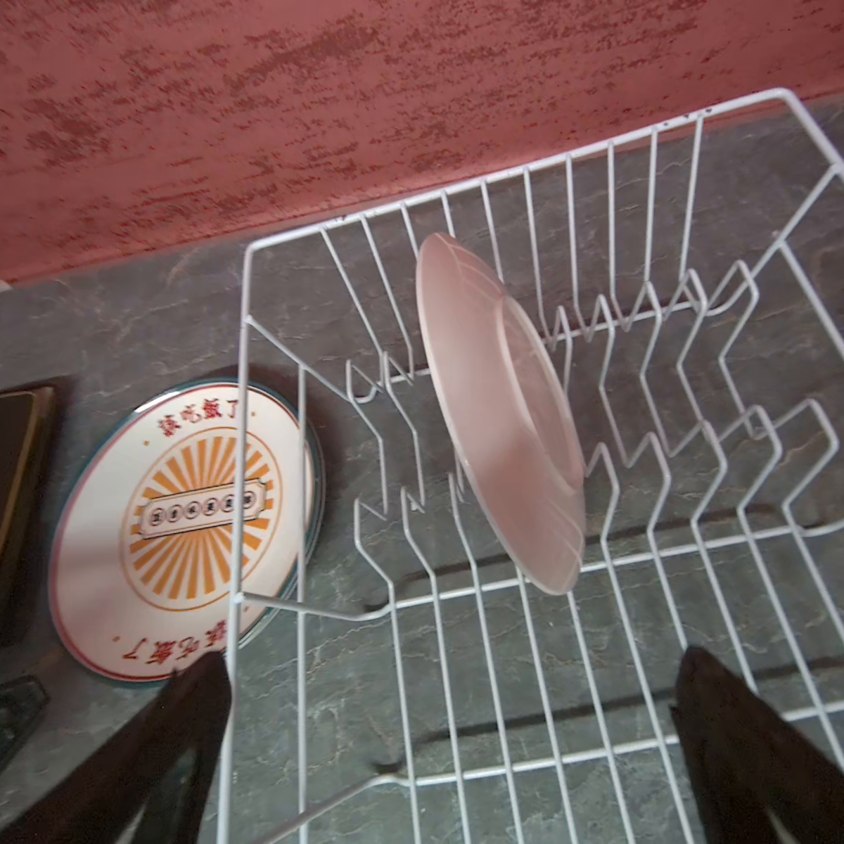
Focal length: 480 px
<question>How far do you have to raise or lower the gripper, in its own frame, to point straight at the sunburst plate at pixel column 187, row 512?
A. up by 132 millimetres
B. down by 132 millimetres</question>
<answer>B. down by 132 millimetres</answer>
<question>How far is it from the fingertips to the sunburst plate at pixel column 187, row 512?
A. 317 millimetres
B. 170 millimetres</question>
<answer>A. 317 millimetres</answer>
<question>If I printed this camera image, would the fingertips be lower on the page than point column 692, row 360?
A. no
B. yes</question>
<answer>B. yes</answer>
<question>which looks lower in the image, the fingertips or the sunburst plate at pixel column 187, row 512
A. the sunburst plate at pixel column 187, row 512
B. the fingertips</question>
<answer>B. the fingertips</answer>
